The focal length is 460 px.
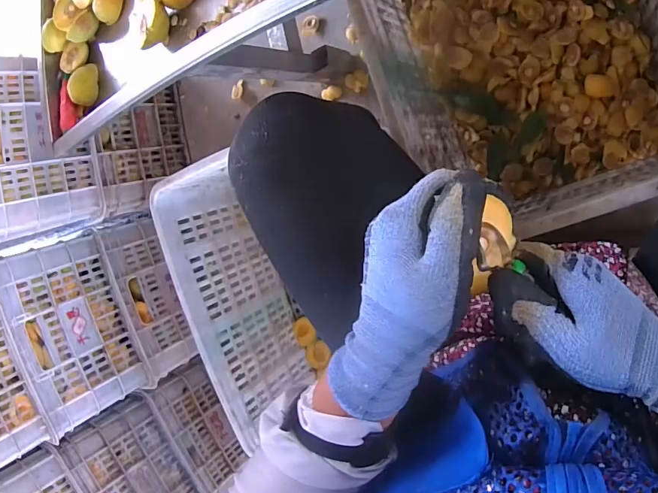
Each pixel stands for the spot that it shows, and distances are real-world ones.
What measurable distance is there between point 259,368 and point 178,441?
34.4 cm

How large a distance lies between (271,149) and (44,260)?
65.0 cm

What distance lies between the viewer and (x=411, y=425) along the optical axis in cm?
32.8

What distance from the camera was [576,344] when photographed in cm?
22.0

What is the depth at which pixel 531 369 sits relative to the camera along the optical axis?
0.257m

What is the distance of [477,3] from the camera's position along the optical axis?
575 mm

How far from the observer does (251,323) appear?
0.903 metres

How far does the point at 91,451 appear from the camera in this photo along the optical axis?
0.800m

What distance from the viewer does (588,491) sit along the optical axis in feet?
0.546

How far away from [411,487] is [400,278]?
0.467 ft

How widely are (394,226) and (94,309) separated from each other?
813 millimetres

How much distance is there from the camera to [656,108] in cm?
50.9

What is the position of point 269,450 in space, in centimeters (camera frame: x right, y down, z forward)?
(-4.6, 14.2, 30.0)

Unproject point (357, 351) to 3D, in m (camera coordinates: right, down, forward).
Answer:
(0.015, 0.062, 0.267)

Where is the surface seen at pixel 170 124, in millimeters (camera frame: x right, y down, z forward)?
(-387, -277, 1035)

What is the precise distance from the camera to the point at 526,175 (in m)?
0.635
